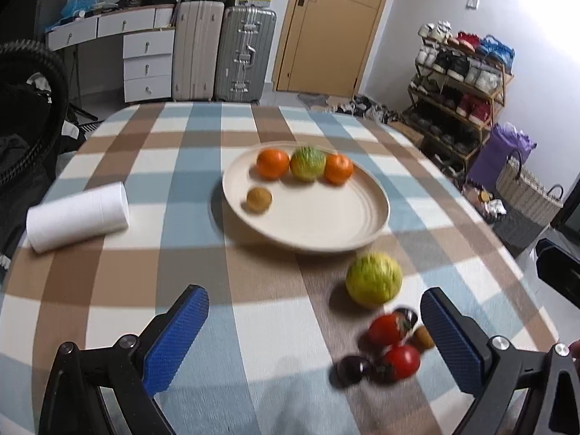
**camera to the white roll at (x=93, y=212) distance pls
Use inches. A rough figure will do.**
The camera is 8 inches from the white roll at (x=93, y=212).

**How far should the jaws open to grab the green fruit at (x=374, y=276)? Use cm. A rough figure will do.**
5 centimeters or so.

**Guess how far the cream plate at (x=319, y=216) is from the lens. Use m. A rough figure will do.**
Looks like 0.32 meters.

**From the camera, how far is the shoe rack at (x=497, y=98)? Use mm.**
1295 millimeters or so.

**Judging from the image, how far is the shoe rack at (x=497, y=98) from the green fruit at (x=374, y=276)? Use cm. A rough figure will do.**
Around 185 centimeters, point to point.

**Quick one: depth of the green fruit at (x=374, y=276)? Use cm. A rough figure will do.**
About 21 centimeters from the camera.

